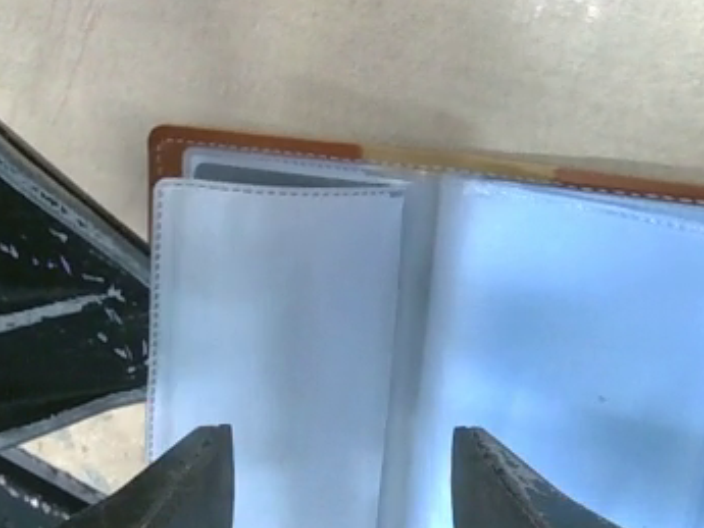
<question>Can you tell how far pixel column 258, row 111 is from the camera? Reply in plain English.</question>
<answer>It's 21.0 centimetres away.</answer>
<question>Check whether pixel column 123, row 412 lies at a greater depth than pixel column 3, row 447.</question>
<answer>yes</answer>
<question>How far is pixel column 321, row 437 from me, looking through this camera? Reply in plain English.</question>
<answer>Depth: 17.6 centimetres.</answer>
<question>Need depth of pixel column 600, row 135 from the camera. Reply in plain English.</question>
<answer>17.4 centimetres or so.</answer>
